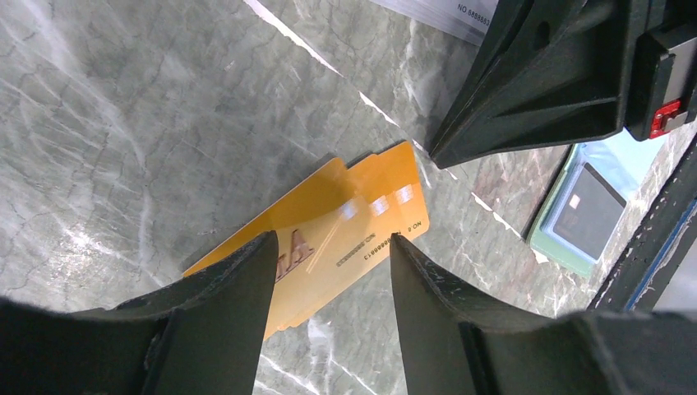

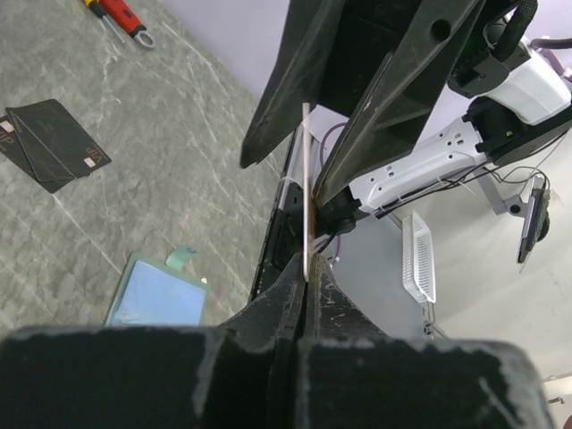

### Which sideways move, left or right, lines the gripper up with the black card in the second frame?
left

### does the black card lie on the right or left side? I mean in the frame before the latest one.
right

